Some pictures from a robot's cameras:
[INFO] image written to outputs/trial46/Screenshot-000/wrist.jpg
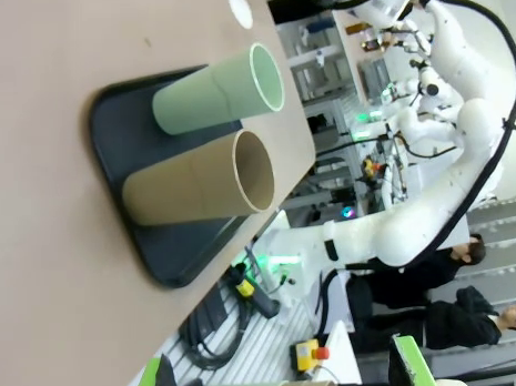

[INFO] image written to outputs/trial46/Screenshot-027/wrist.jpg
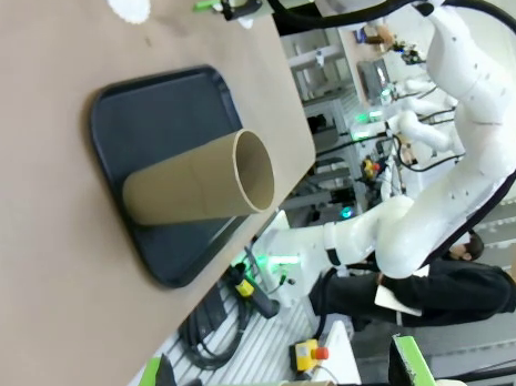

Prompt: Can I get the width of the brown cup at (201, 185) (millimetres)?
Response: ~70 millimetres.

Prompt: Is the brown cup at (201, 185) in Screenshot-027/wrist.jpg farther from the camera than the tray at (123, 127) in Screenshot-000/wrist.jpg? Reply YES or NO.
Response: NO.

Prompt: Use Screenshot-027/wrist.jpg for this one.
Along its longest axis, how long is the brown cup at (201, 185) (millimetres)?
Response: ~168 millimetres.

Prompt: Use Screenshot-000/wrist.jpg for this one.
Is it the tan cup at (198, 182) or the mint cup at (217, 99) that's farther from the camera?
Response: The mint cup.

